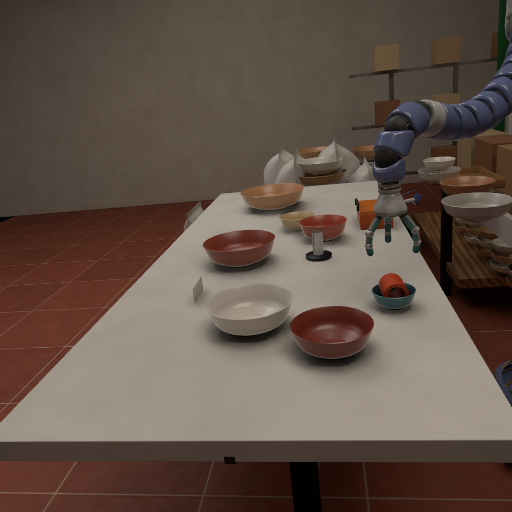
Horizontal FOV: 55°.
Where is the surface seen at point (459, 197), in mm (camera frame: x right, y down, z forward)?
(932, -268, 2235)

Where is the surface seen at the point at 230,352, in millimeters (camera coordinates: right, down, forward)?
(-65, 245, 1238)

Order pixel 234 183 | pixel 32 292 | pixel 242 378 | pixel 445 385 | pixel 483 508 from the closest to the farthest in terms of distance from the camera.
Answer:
pixel 445 385
pixel 242 378
pixel 483 508
pixel 32 292
pixel 234 183

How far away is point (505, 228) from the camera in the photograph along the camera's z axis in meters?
2.292

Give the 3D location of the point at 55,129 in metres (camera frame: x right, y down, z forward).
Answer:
(-2.967, -1.872, 7.219)

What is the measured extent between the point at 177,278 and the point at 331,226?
0.648 metres

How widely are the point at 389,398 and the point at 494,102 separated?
38.21 inches

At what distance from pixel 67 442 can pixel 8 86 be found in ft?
24.561

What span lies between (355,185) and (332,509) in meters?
1.969

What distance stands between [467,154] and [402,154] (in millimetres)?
3176

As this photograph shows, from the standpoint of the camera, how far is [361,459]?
894mm

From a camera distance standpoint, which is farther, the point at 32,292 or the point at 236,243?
the point at 32,292

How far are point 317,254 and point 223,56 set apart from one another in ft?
18.052

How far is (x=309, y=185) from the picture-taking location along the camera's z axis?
3546 millimetres

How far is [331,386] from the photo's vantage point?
41.30 inches

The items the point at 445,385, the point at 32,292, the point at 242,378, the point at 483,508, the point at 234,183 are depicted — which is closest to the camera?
the point at 445,385

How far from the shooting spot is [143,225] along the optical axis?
614.0 cm

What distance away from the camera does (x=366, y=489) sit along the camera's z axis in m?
1.764

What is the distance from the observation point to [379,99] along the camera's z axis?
651.2cm

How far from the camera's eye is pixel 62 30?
6.749 metres

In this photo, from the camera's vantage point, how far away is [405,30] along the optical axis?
620.9 cm

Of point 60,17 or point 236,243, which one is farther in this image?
point 60,17

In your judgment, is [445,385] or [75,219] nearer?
[445,385]
